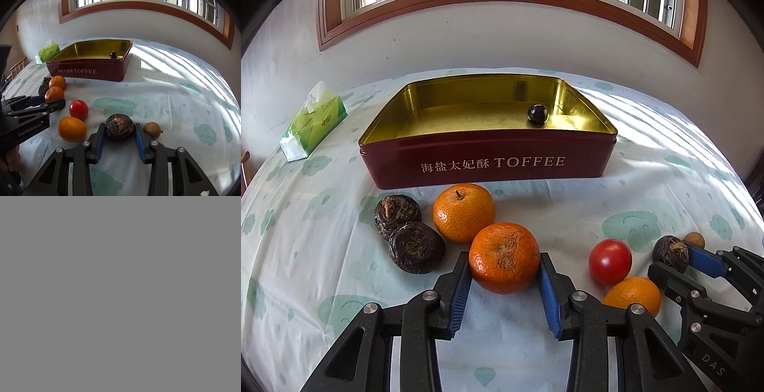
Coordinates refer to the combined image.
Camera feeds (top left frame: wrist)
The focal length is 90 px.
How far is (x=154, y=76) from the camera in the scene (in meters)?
0.209

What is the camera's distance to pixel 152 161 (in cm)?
6.2

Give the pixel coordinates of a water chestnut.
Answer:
(119, 129)

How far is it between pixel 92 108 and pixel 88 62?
9.6cm

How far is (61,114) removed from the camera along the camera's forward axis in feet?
0.463

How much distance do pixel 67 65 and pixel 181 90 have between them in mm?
275

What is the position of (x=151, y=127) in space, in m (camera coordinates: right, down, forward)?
(0.039, 0.031, 0.106)

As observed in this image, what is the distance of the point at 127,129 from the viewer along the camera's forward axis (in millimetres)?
105

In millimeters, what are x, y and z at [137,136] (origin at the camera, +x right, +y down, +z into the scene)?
(19, 37, 96)

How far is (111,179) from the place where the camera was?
0.083m

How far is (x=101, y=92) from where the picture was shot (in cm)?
17.3

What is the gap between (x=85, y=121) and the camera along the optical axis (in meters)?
0.136

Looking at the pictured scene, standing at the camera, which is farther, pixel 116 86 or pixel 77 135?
pixel 116 86

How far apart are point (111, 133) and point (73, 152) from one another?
49 mm

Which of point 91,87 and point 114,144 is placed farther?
point 91,87

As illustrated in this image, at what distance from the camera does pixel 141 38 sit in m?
0.528

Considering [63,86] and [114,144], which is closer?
[114,144]

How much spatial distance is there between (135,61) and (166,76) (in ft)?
0.346
